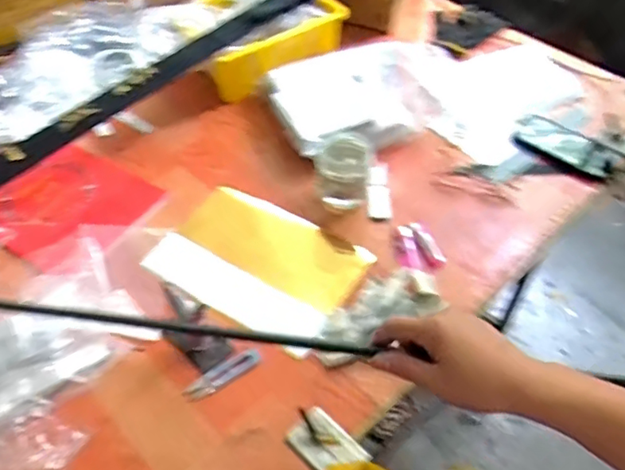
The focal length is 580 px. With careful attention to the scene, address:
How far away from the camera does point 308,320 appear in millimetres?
761

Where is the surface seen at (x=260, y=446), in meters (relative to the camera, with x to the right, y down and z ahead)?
(-0.061, 0.247, 0.679)

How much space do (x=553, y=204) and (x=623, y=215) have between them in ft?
2.584

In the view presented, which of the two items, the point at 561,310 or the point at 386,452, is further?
the point at 561,310

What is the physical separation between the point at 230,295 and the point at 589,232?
3.334 feet

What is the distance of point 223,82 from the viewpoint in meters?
1.049

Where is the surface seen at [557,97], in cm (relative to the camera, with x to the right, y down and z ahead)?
(43.9, -24.6, 104.3)

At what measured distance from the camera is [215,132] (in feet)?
3.321

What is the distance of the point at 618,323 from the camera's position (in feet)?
4.744

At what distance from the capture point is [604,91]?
105.2 cm

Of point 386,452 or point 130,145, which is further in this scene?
point 386,452

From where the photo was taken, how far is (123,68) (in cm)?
105.6

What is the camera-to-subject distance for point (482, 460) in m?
1.267

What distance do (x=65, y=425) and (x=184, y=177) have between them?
39.9 cm

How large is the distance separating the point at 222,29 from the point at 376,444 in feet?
3.008

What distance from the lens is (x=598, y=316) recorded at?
1461 millimetres

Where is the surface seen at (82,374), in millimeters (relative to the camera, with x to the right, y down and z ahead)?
(-277, 167, 699)

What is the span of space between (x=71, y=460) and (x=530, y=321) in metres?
1.156

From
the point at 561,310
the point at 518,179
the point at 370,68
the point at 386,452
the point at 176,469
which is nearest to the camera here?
the point at 176,469

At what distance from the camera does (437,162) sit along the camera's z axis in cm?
92.8

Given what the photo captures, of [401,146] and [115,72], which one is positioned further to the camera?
[115,72]

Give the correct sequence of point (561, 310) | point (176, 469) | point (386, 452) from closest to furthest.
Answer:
point (176, 469) → point (386, 452) → point (561, 310)

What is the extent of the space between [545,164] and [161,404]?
0.683 metres
